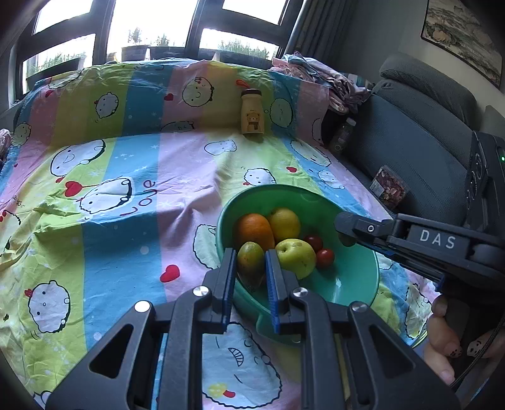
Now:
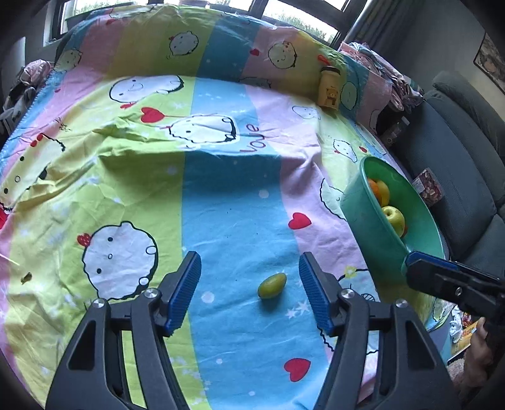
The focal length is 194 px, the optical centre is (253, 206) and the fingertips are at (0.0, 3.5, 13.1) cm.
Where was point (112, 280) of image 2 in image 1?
[46, 320]
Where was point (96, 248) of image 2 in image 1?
[36, 298]
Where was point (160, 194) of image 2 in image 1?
[71, 258]
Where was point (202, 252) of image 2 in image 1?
[94, 303]
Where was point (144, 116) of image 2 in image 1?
[67, 191]
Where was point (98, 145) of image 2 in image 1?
[37, 222]
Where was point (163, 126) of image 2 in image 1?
[78, 198]
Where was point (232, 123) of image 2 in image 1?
[129, 184]
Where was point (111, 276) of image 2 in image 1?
[46, 317]
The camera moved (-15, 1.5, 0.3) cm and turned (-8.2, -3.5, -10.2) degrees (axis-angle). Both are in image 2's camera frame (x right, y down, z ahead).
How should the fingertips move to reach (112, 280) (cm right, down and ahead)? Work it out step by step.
Match in image 1: (46, 320)
Lens distortion: too large to triangulate
Depth by eye ≈ 12.4 cm
Right of the camera ≈ -12.0 cm
Down from the camera ≈ 6.3 cm
Offset = (right, down, depth) - fingertips = (-12.0, 6.3, 12.4) - (0.0, 3.5, 13.1) = (-12.0, 2.8, -0.7) cm
If I closed now, would that point be between the fingertips? no
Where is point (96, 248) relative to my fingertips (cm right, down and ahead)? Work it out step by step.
Match in image 1: (36, 298)
Lens distortion: too large to triangulate
Depth by eye ≈ 12.3 cm
Right of the camera ≈ -13.5 cm
Down from the camera ≈ 3.6 cm
Offset = (right, down, depth) - fingertips = (-13.5, 3.6, 12.3) - (0.0, 3.5, 13.1) = (-13.5, 0.1, -0.8) cm
If I closed now, would that point be between the fingertips? no
